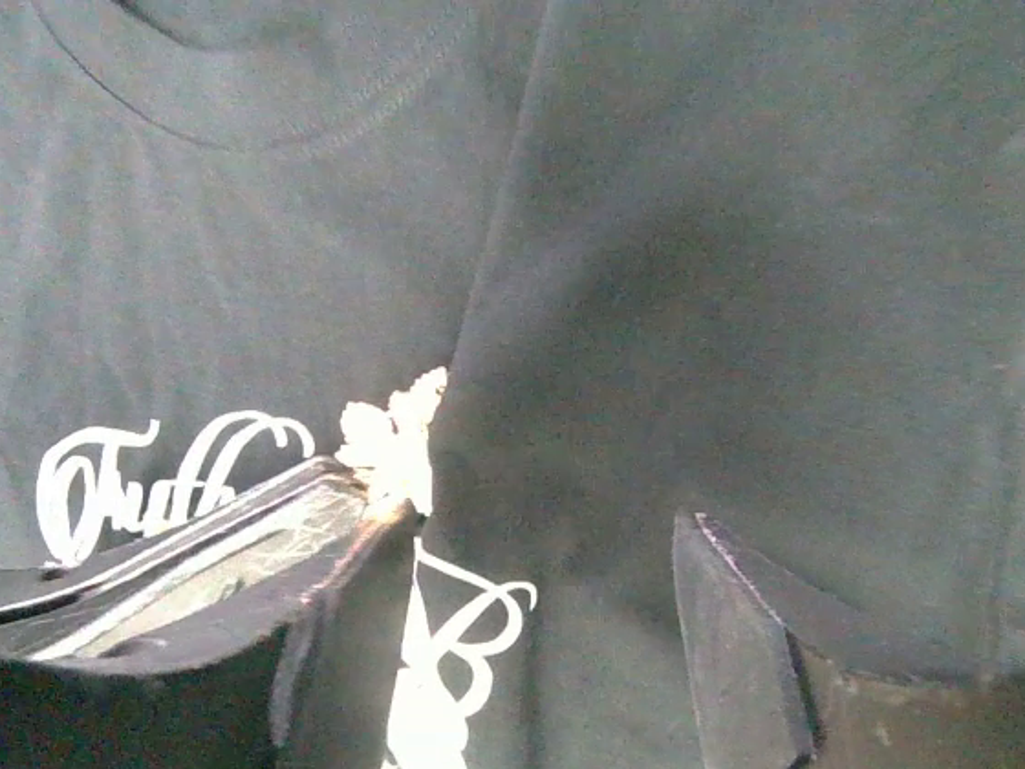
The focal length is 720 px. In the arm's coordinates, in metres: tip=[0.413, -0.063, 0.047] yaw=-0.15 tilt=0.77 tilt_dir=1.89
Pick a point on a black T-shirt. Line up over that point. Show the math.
Black T-shirt: at (778, 270)
Spot straight below the gripper: (585, 496)
Offset right in the picture ≈ 0.041 m
Offset up in the picture ≈ 0.053 m
Picture right, in the arm's axes = (cos(yaw), sin(yaw)) = (cos(-0.15), sin(-0.15)) = (0.989, -0.149)
Picture up, in the arm's axes = (-sin(yaw), cos(yaw)) = (0.149, 0.989)
Move = offset right * picture right + offset up * picture up = 0.041 * (0.989, -0.149) + 0.053 * (0.149, 0.989) = (0.048, 0.046) m
New position = tip + move = (0.413, -0.063) + (0.048, 0.046) = (0.461, -0.017) m
Distance to move = sqrt(0.048^2 + 0.046^2) = 0.066 m
Lined up already (within 0.02 m)? 0.066 >= 0.02, so no
